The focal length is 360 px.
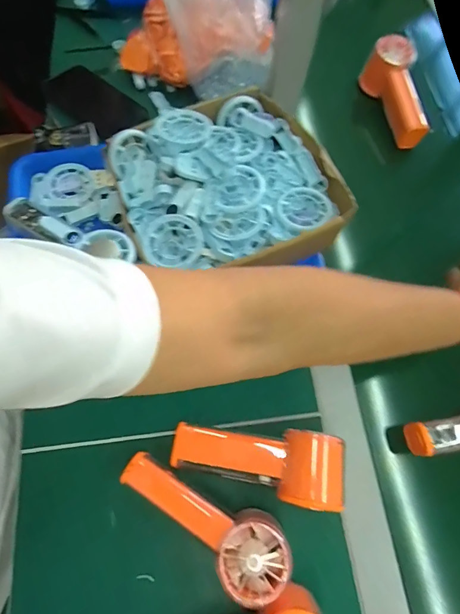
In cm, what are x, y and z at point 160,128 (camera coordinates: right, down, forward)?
(-7.2, -18.7, 37.3)

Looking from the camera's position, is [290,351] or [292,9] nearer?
[290,351]

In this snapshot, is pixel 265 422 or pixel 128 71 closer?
pixel 265 422

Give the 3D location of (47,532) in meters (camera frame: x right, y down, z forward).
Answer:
(-0.169, 0.209, 0.329)

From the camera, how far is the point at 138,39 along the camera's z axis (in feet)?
1.549

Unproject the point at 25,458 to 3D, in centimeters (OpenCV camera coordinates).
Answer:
(-19.7, 14.5, 34.2)

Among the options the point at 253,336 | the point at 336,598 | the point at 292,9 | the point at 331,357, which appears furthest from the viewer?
the point at 292,9

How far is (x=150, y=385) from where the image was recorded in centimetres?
18.4

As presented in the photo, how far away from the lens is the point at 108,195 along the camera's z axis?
1.443ft

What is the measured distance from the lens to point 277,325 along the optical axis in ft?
0.684

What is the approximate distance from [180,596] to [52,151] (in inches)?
19.57

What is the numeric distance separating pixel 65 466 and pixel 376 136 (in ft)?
2.002

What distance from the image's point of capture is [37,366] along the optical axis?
0.428 ft

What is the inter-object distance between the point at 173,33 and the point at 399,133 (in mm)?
336

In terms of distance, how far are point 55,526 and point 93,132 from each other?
0.449 m

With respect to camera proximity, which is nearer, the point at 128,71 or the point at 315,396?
the point at 315,396

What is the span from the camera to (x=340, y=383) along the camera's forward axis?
39.3 centimetres

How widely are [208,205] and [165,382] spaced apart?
0.216m

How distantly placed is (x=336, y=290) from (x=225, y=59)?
1.370 ft

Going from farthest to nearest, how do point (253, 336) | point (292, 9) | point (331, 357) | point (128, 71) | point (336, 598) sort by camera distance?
point (128, 71) > point (292, 9) > point (336, 598) > point (331, 357) > point (253, 336)

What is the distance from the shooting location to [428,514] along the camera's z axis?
1.289 metres

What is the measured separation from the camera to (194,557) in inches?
13.42

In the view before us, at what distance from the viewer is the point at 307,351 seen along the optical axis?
0.739ft
